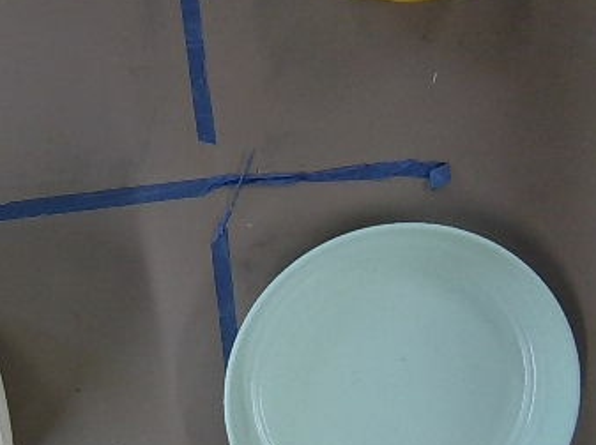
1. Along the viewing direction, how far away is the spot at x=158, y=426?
approx. 469 millimetres
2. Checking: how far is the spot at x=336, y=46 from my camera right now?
approx. 458 millimetres
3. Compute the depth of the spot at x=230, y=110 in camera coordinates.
approx. 455 millimetres
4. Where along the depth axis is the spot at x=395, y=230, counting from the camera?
approx. 452 millimetres
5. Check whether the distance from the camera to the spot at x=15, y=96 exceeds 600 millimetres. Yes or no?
no
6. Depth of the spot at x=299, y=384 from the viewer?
approx. 466 millimetres
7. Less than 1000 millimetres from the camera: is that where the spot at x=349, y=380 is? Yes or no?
yes
